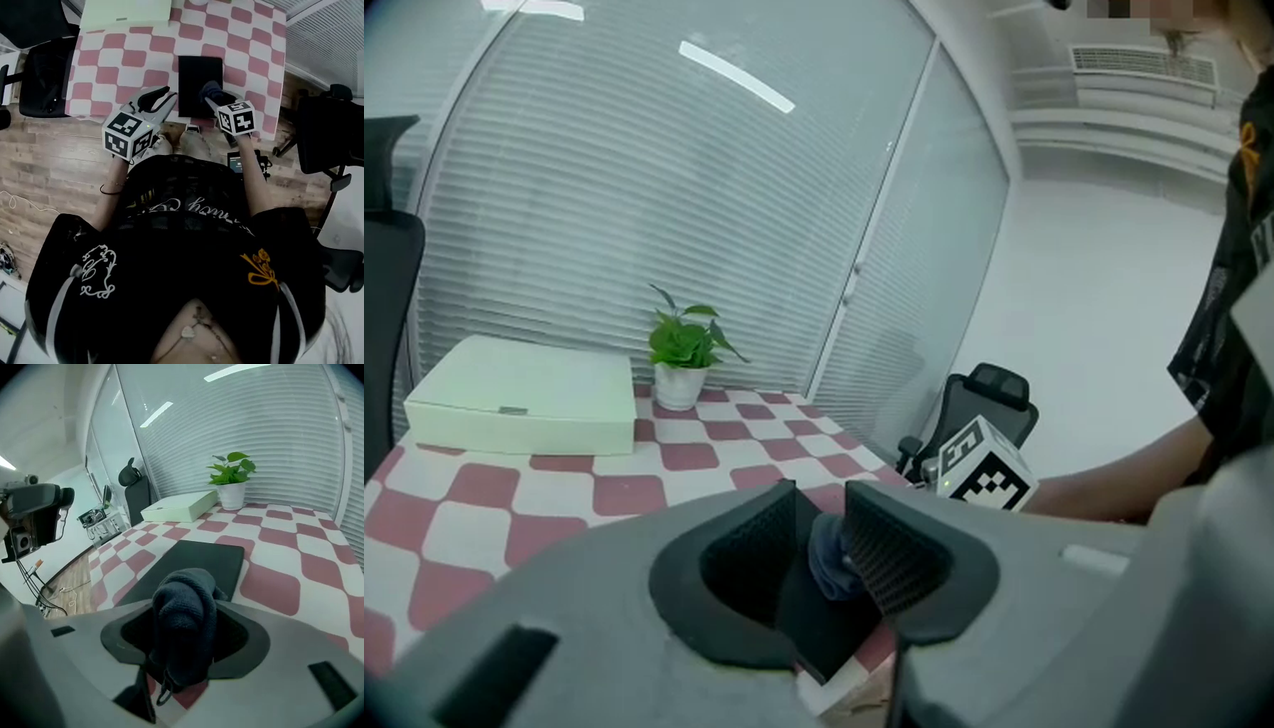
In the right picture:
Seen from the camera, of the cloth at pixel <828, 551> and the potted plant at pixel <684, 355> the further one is the potted plant.
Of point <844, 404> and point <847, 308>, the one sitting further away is point <844, 404>.
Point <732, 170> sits 470 millimetres from the camera.
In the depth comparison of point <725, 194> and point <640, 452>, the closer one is point <640, 452>.
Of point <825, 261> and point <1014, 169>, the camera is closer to point <825, 261>.
